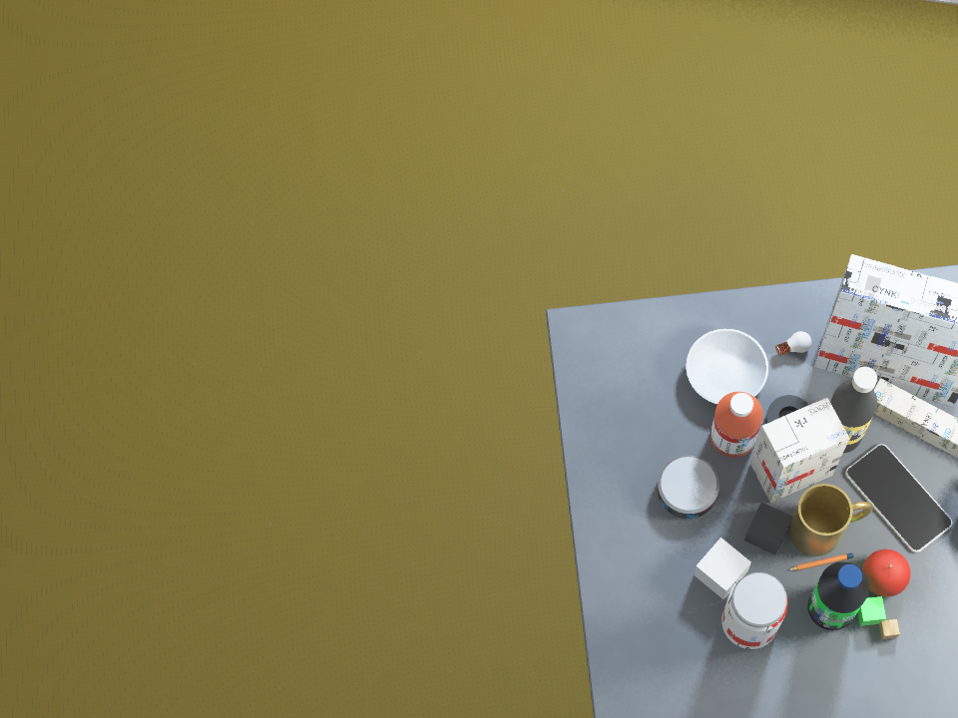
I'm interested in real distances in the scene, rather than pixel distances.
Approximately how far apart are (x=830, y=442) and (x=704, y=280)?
116.7 centimetres

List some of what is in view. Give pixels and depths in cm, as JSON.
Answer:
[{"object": "block", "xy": [889, 629], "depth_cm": 244.6}, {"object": "bowl", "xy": [726, 364], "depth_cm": 260.8}]

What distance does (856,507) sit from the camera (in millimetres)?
2430

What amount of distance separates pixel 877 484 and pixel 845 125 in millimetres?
1282

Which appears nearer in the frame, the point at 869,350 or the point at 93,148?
the point at 869,350

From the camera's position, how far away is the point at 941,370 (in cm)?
246.9

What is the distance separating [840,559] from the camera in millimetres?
2499

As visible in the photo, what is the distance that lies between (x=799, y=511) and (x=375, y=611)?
1.131 meters

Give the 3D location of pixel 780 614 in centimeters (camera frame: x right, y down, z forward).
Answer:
(38.9, 33.0, 233.9)

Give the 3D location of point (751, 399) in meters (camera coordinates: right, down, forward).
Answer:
(0.367, 0.054, 2.443)

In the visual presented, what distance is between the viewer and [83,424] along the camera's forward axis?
348.5cm

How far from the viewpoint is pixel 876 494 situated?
8.288 feet

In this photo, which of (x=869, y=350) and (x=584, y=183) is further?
(x=584, y=183)

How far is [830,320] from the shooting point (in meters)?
2.435

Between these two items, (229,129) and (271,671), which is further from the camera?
(229,129)

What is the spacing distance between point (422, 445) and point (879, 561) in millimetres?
1189

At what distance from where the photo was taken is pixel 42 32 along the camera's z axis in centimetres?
379.4

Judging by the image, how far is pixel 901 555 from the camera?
96.64 inches
